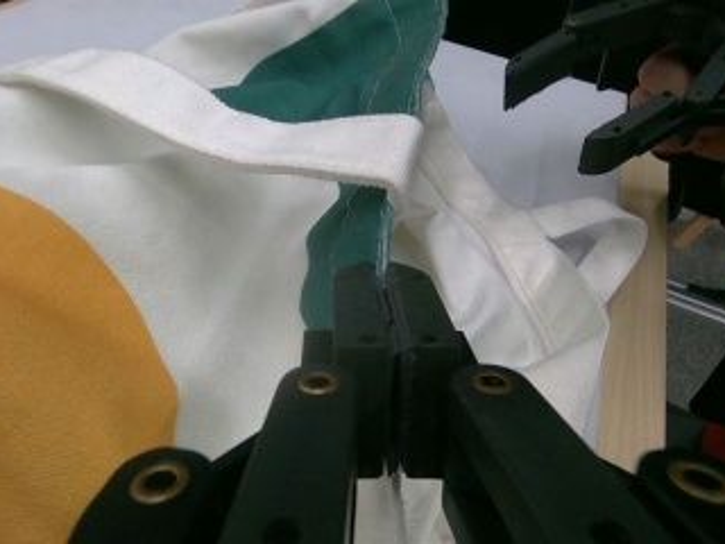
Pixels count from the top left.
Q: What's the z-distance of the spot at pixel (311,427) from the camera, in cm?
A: approximately 6.3 centimeters
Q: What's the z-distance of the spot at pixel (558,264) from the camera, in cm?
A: approximately 25.6 centimeters
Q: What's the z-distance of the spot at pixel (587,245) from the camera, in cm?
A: approximately 30.5 centimeters
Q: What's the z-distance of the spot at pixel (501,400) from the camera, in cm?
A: approximately 7.0 centimeters
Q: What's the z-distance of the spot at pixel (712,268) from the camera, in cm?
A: approximately 138.8 centimeters
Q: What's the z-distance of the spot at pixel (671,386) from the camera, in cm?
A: approximately 110.3 centimeters
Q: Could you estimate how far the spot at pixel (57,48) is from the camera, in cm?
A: approximately 36.0 centimeters
